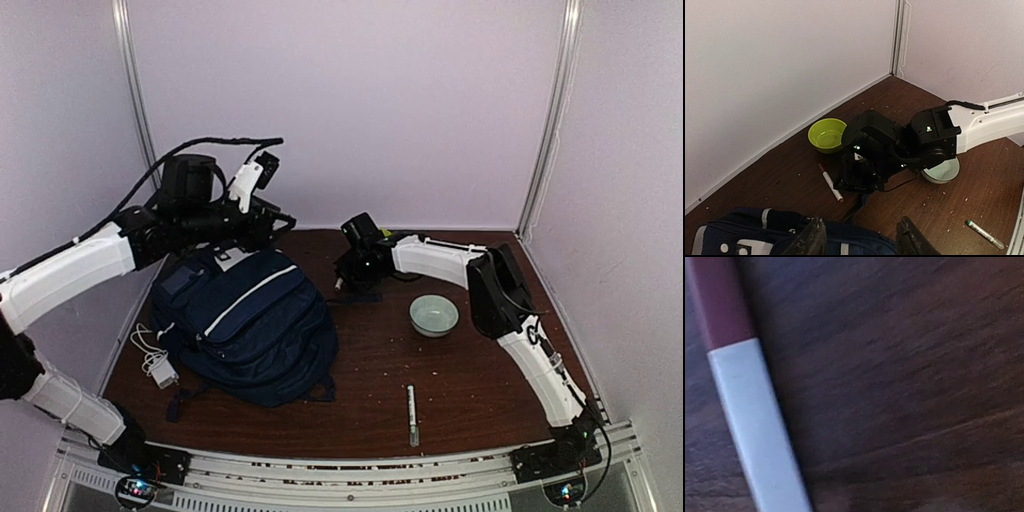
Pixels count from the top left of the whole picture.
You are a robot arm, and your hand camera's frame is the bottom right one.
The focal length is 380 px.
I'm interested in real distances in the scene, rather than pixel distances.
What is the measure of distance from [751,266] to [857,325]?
0.110 feet

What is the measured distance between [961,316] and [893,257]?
0.059 ft

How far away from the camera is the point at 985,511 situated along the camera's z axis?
0.255 feet

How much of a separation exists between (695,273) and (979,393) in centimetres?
7.3

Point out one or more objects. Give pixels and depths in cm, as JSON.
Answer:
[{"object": "marker", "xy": [744, 383], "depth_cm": 9.1}]

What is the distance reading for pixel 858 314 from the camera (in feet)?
0.262

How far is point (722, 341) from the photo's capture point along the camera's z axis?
3.50 inches

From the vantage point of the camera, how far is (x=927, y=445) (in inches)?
3.17

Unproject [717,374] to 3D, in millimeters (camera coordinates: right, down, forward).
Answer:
(-34, -2, 90)

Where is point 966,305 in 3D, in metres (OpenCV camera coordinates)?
(0.022, -0.014, 0.069)

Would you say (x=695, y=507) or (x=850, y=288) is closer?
(x=850, y=288)

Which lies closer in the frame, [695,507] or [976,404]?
[976,404]

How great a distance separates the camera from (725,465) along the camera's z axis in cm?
11.8

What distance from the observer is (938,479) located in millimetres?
82

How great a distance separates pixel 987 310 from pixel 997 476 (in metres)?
0.034

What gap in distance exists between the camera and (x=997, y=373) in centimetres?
6.9

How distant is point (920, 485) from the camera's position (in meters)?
0.084

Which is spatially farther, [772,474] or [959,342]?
[772,474]
